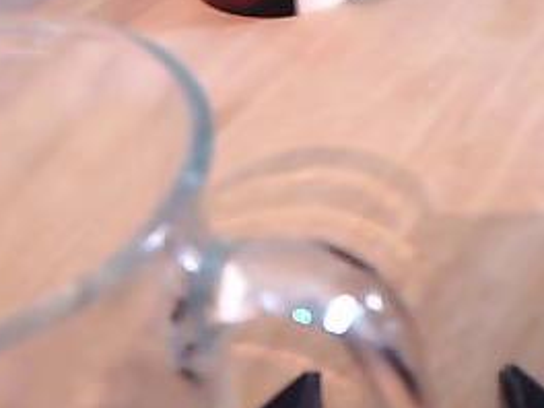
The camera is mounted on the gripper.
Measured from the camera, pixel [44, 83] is 31.3 centimetres away.
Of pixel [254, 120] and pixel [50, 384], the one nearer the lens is pixel [50, 384].
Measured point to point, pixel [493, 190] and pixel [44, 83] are 15.1 centimetres apart.
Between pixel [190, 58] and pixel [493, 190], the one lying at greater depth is pixel [190, 58].
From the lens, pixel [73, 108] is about 30.1 centimetres away.
